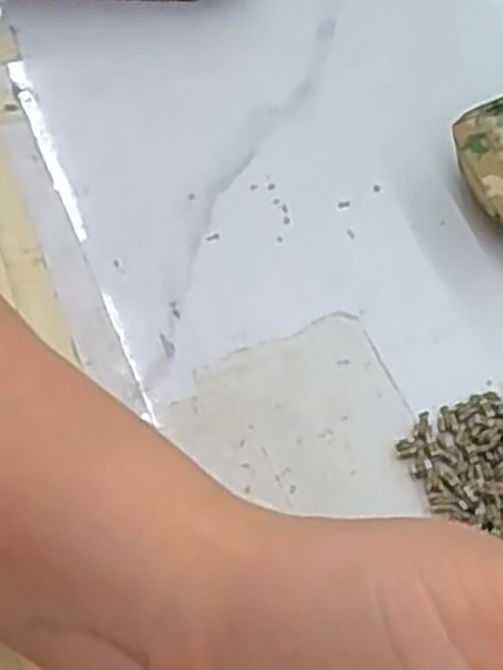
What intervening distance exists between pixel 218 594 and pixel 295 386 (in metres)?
0.13

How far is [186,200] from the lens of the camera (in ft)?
1.03

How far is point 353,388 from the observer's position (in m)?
0.27

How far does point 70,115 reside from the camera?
337mm

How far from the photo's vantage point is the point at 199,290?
296 mm

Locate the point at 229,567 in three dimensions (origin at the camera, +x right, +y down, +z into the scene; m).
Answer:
(-0.004, 0.041, 0.155)

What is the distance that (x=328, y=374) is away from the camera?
0.28 metres

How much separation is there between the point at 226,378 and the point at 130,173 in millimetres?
86

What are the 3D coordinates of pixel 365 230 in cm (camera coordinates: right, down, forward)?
(3.9, -3.4, 30.7)

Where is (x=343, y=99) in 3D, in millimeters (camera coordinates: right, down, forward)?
(34, -83, 336)

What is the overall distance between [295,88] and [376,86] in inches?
1.20

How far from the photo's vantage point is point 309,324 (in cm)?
28.6

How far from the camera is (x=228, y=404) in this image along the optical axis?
0.28 m

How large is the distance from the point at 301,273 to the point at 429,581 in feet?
0.57

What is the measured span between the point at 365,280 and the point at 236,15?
129 millimetres

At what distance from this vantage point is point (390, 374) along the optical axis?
0.28 metres

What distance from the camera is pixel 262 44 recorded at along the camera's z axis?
13.77 inches

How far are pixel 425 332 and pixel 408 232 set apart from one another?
4.0cm
